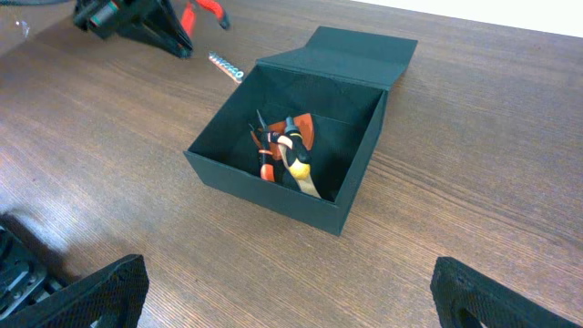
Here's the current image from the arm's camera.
<question>In the left-right direction, how far is the dark green container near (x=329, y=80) from the fingers? Tell me briefly.</question>
<answer>54 millimetres to the right, roughly.</answer>
<question>How far forward of the tool tip is the dark green container, along the tool axis? Tell me briefly.</question>
<answer>Approximately 349 millimetres.</answer>
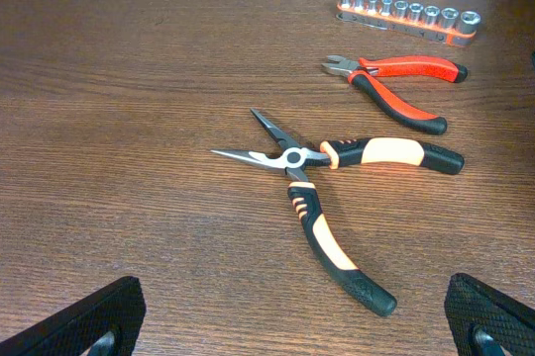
<question>In the left-right direction, how far is the orange-and-black long-nose pliers near (x=348, y=152) from the fingers? Tell me briefly.</question>
<answer>34 millimetres to the right, roughly.</answer>
<question>How far forward of the tool tip is the orange-and-black long-nose pliers near (x=348, y=152), along the tool axis? Tell me briefly.</question>
<answer>Approximately 125 millimetres.</answer>
